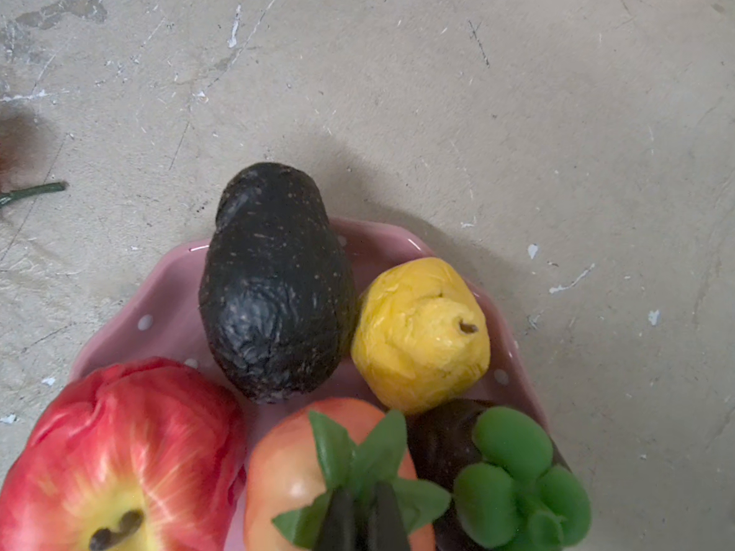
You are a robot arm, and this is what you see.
Query: How long is the dark avocado at (277, 297) in reality?
Result: Estimated 7.4 cm.
Query: The dark avocado at (277, 297) — how wide is it in reality?
Result: I'd estimate 5.2 cm.
Query: Along the viewing direction, how far away is the yellow lemon?
Result: 13.9 cm from the camera.
Query: The wrinkled red apple — depth?
Result: The wrinkled red apple sits about 10.7 cm away.
